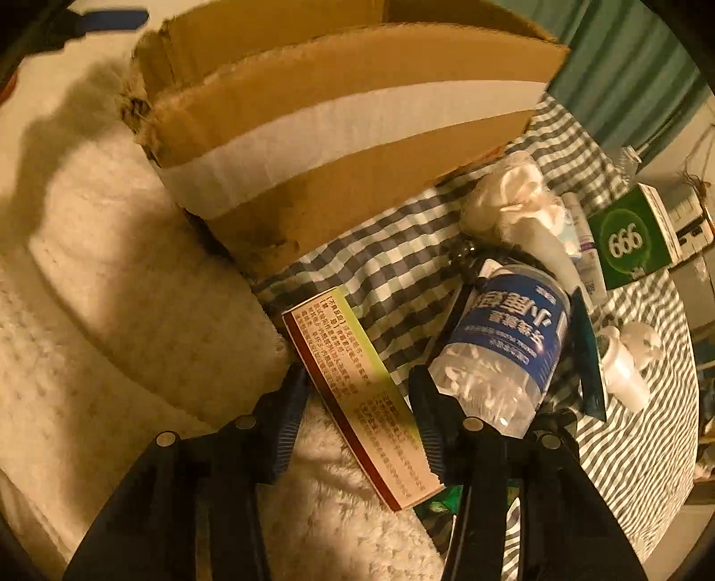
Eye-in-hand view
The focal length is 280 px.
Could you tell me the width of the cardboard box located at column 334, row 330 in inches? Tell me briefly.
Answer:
To grasp the cardboard box located at column 334, row 330, the gripper must open about 1.2in.
